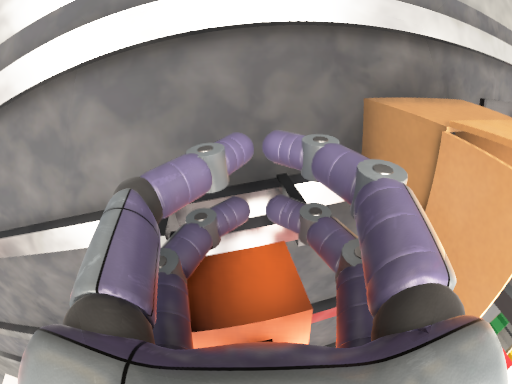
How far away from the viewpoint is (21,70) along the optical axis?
0.122m

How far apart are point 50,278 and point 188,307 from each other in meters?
0.313

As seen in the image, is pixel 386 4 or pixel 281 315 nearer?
pixel 281 315

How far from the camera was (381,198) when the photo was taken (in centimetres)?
7.0

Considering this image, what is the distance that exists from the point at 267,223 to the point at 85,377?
16.5cm

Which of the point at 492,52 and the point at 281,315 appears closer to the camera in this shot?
the point at 281,315

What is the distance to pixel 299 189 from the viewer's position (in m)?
0.225

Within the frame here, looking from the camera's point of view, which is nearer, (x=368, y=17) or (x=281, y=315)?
(x=281, y=315)

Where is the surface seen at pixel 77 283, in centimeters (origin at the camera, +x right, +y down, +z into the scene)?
(-4.3, 2.2, 4.5)

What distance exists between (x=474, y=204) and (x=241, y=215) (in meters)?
0.146

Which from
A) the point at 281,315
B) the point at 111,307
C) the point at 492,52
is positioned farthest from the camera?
the point at 492,52

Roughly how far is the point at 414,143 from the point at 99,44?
0.250 m

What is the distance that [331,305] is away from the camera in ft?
1.132

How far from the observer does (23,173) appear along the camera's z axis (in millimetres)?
180

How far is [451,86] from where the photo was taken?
0.218 meters

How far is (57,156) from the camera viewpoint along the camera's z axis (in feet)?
0.602

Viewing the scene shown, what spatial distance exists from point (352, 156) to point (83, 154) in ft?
0.734

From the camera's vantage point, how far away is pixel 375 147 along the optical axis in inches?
8.39

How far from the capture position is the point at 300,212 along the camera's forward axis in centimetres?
14.2

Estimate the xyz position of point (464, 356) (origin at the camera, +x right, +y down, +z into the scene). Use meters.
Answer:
(0.031, 0.024, 0.021)

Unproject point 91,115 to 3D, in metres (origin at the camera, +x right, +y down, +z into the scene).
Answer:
(-0.145, -0.067, 0.175)

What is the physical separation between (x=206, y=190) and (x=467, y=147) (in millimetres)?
147

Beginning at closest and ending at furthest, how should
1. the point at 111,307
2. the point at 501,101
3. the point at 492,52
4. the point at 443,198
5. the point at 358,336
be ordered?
the point at 111,307 → the point at 358,336 → the point at 443,198 → the point at 492,52 → the point at 501,101
